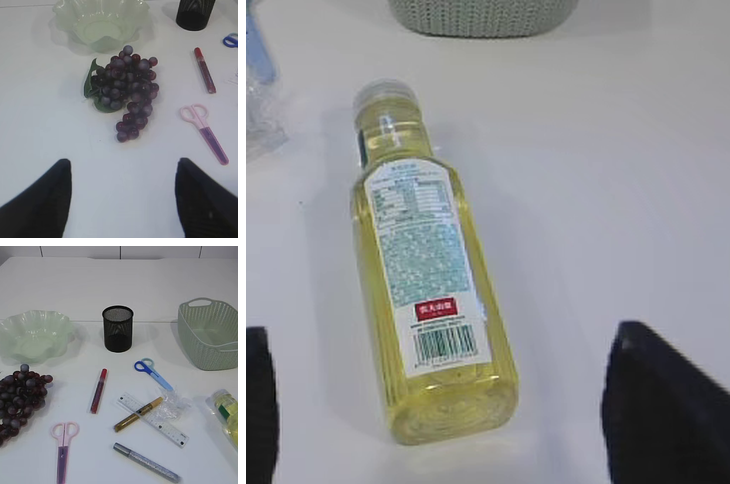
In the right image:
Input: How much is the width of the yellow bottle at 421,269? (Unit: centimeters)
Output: 6.0
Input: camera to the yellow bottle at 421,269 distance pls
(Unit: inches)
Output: 12.4
